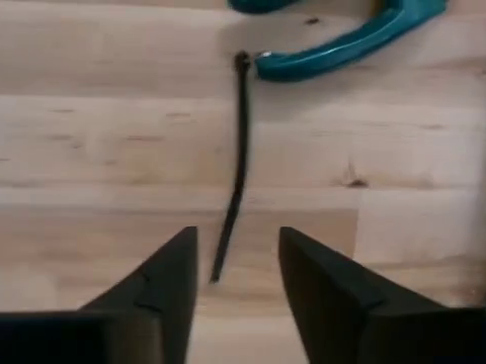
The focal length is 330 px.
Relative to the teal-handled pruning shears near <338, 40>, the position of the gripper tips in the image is lower.
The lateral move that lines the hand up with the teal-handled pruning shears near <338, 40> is 0.05m to the right.
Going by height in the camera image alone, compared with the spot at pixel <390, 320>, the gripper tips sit higher.
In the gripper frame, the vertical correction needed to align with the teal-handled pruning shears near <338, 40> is 0.06m up.
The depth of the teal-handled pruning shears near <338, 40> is 0.17m.
